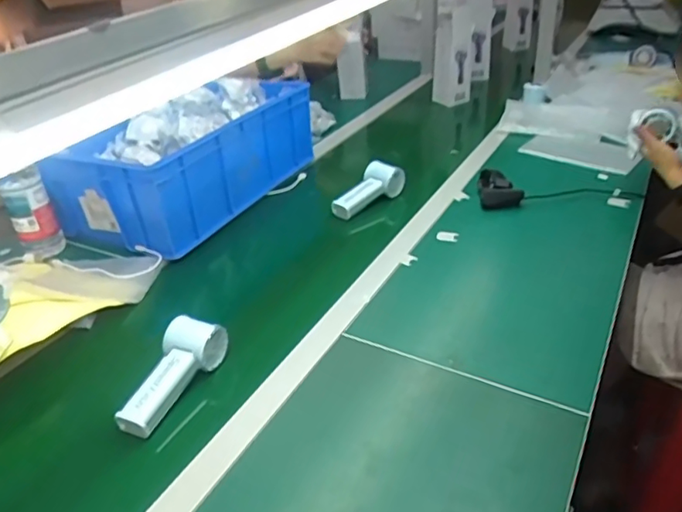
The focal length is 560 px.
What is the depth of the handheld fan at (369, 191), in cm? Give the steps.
Opposite edges: (396, 166), (344, 220)
True size ≈ 13.5 cm
Size in the image = sqrt((396 - 344)^2 + (220 - 166)^2) = 75 px
Distance = focal length * true size / size in the image = 560 * 13.5 / 75 = 100.8 cm
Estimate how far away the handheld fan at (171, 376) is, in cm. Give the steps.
Opposite edges: (208, 322), (139, 437)
True size ≈ 15.2 cm
Size in the image = sqrt((208 - 139)^2 + (437 - 322)^2) = 134 px
Distance = focal length * true size / size in the image = 560 * 15.2 / 134 = 63.5 cm
